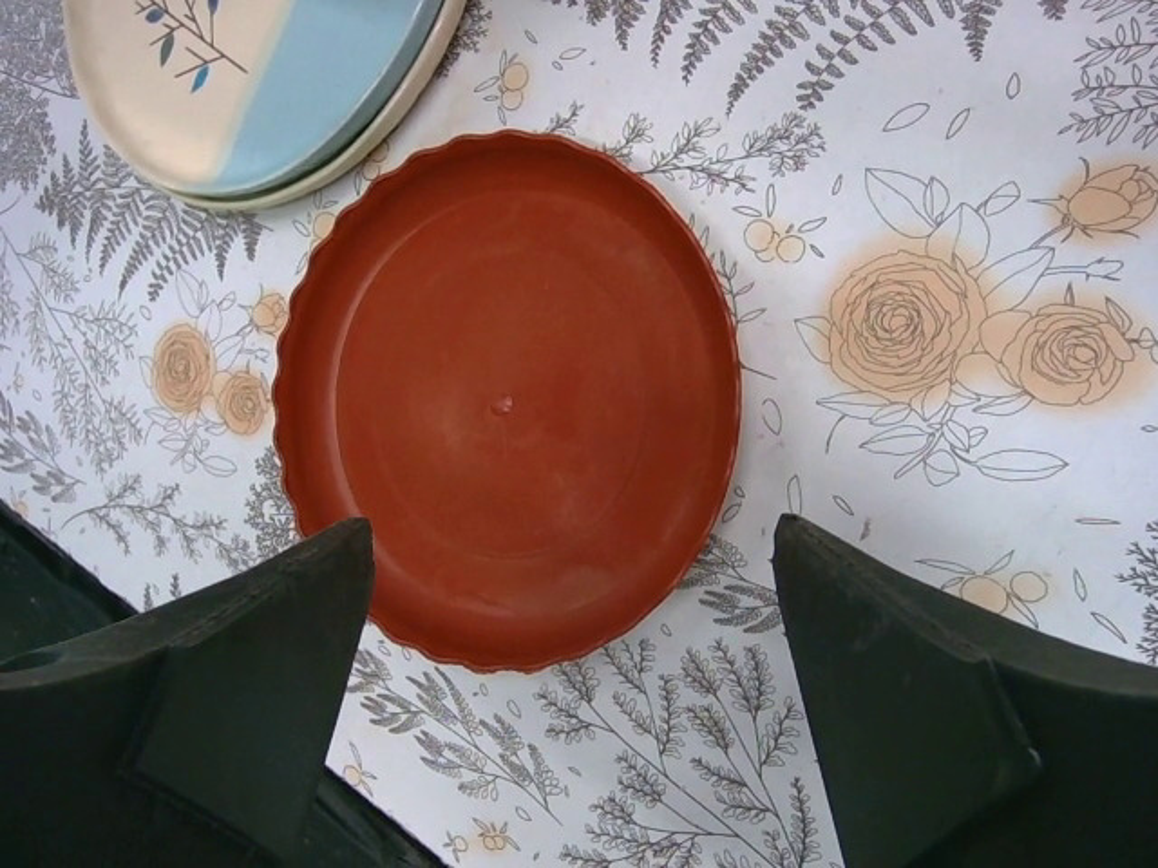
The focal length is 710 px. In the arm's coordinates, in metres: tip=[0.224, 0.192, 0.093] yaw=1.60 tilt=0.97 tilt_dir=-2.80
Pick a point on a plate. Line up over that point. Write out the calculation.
Plate: at (509, 384)
Where the gripper would land: (677, 510)
Offset right in the image ≈ -0.060 m
Offset up in the image ≈ 0.042 m
Image right, in the arm's axes = (cos(yaw), sin(yaw)) = (cos(1.60), sin(1.60)) = (-0.029, 1.000)
Image up, in the arm's axes = (-sin(yaw), cos(yaw)) = (-1.000, -0.029)
Move = offset right × image right + offset up × image up = -0.060 × (-0.029, 1.000) + 0.042 × (-1.000, -0.029) = (-0.040, -0.061) m
Target = tip + move = (0.224, 0.192) + (-0.040, -0.061) = (0.184, 0.131) m
Distance to move = √((-0.040)² + (-0.061)²) = 0.073 m
Already lined up (within 0.02 m)? 0.073 ≥ 0.02, so no
